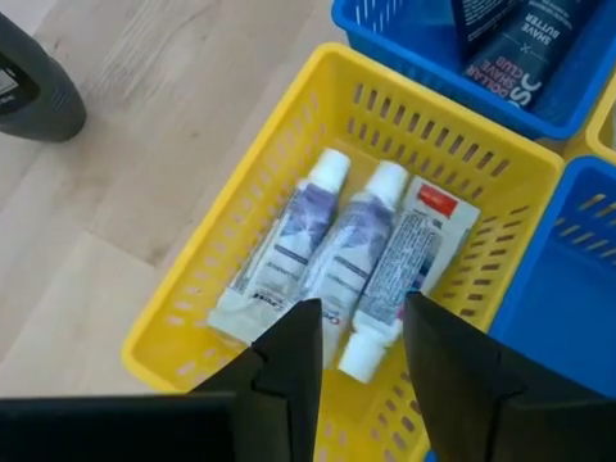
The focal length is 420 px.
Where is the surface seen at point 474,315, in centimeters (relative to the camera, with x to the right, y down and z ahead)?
(6.4, 3.2, 15.7)

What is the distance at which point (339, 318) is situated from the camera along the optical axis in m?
0.191

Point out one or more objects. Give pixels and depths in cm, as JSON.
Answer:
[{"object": "yellow basket", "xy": [209, 326], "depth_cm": 19.6}]

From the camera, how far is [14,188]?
22.9 cm

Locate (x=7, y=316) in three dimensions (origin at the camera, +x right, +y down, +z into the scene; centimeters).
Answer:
(-15.3, 4.4, 21.5)

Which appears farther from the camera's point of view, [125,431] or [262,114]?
[262,114]

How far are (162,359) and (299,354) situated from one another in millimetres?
105

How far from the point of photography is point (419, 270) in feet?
0.631

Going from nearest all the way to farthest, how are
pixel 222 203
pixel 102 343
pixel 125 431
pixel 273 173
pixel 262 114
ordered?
pixel 125 431 < pixel 222 203 < pixel 273 173 < pixel 102 343 < pixel 262 114

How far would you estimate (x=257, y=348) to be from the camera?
2.95 inches

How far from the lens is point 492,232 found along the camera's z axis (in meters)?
0.183

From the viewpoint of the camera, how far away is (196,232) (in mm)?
158

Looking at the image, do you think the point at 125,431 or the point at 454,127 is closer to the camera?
the point at 125,431

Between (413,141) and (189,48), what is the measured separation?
5.61 inches

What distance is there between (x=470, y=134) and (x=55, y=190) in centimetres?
21.2

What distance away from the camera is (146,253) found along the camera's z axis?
21.8 centimetres

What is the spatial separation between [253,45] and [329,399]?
0.195m

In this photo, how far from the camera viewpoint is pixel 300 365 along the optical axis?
0.070 meters
